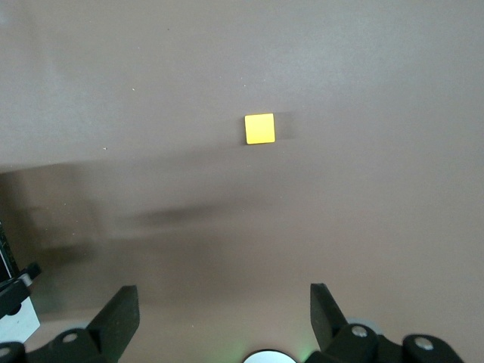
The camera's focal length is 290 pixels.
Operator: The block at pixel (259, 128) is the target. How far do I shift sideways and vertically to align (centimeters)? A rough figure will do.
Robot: right by 4 cm, then up by 11 cm
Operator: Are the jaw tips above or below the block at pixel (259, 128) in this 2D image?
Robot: below
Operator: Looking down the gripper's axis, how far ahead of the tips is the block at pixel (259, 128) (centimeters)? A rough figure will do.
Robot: 36 cm
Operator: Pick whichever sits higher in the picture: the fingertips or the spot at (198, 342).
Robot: the fingertips
